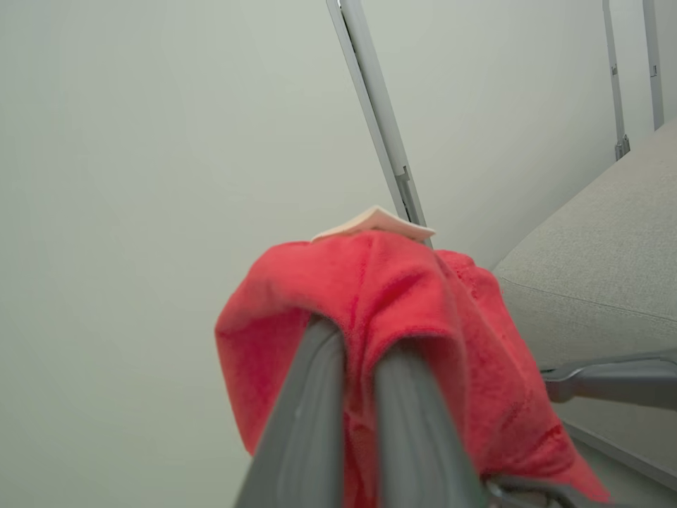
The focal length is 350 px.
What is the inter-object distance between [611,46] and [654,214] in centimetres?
117.7

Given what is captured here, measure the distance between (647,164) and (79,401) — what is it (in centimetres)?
107.5

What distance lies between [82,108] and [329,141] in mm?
379

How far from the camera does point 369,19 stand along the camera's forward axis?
2.165 feet

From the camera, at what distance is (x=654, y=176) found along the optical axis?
1.826 feet

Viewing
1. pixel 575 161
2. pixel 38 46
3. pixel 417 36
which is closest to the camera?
pixel 38 46

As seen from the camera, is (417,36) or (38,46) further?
(417,36)

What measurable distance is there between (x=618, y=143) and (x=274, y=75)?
145.4cm

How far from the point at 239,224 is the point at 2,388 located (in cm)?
37.9

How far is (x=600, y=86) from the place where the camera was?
115.8 cm

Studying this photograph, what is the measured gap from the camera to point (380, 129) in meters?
0.725

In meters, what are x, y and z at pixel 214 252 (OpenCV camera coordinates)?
(-0.202, -0.004, 0.580)

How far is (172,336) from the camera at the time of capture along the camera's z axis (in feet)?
1.852

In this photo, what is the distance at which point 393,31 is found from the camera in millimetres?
690

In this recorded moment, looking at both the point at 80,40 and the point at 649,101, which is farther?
the point at 649,101

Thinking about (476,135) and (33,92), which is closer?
(33,92)

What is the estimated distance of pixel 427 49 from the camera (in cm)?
74.1

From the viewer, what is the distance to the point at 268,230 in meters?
0.621

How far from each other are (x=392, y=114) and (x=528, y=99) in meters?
0.523

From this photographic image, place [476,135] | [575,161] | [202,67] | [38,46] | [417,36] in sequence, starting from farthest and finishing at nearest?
[575,161] → [476,135] → [417,36] → [202,67] → [38,46]

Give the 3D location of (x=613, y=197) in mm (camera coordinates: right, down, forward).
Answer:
(481, -99, 553)

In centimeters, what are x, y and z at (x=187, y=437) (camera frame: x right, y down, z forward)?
(-25.1, 30.7, 59.5)

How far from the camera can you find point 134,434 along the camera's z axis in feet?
1.816
